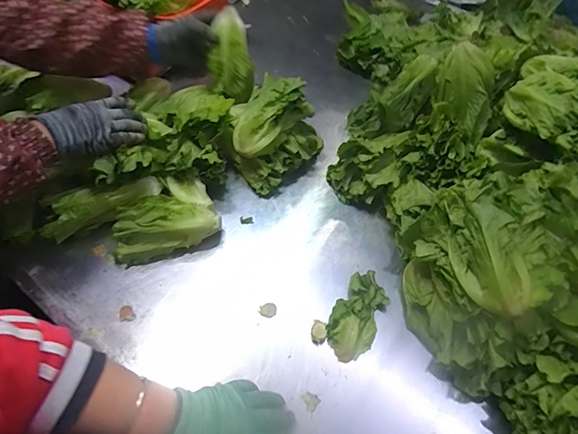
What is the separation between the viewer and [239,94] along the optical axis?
73.6 cm

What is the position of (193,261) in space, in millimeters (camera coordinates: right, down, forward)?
(-146, 68, 602)

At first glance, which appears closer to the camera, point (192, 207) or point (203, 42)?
point (192, 207)

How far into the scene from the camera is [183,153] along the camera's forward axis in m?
0.614

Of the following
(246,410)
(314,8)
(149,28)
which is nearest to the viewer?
(246,410)

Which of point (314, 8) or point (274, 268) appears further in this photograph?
point (314, 8)

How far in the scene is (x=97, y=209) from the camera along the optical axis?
1.946 feet

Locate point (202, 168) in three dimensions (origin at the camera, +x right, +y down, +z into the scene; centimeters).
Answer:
(-13.7, -7.7, 62.4)

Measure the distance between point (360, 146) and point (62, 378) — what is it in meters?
0.506

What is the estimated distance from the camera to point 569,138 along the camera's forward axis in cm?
48.7

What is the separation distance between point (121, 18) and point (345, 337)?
1.982ft

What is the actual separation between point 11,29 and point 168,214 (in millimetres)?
363

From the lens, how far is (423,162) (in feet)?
1.981

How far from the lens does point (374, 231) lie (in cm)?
64.2

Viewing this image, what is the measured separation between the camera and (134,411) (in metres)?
0.374

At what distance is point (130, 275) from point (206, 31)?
444mm

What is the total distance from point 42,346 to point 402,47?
30.52 inches

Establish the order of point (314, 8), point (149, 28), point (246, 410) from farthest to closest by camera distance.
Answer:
point (314, 8) > point (149, 28) > point (246, 410)

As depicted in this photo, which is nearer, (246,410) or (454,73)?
(246,410)

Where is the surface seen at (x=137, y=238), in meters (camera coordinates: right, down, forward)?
(-0.227, 0.033, 0.588)

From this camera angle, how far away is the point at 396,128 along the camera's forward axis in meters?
0.712

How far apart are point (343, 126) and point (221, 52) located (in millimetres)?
275

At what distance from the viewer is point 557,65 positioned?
62.1 centimetres
